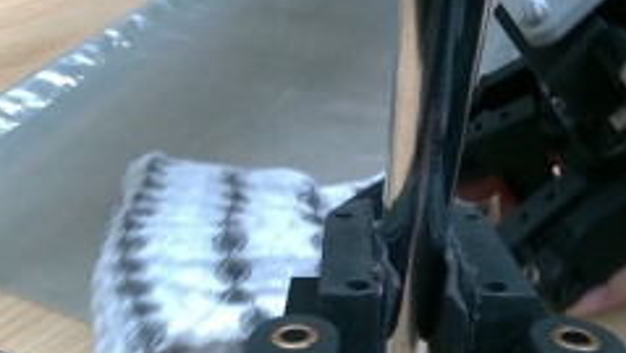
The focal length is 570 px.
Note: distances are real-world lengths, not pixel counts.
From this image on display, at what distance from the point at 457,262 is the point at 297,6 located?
15.43 inches

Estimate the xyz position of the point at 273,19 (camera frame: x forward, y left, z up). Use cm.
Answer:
(42.9, 2.8, 11.5)

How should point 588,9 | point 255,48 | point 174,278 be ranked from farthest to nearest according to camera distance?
1. point 255,48
2. point 174,278
3. point 588,9

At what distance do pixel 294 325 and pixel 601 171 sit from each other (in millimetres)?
122

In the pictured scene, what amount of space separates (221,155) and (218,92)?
0.062 m

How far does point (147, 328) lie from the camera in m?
0.177

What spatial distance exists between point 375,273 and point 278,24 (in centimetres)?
36.4

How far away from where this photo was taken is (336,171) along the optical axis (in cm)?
29.0

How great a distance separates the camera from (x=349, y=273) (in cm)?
8.3

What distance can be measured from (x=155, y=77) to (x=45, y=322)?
7.38 inches

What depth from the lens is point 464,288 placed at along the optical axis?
0.080 m

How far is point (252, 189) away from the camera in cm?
23.6

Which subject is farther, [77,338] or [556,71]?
[77,338]

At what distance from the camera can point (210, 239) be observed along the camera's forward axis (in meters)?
0.207

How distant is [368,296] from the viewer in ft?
0.255

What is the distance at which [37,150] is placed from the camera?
11.95 inches

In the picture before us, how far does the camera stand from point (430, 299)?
93 mm

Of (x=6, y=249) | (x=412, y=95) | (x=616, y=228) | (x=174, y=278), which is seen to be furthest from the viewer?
(x=6, y=249)

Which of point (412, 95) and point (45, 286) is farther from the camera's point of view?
point (45, 286)

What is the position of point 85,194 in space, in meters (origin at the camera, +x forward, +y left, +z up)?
(0.275, 0.107, -0.009)

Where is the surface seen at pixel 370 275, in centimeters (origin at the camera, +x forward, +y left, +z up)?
(8.2, -0.8, -1.5)

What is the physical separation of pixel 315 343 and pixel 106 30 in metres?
0.390

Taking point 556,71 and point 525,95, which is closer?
point 556,71
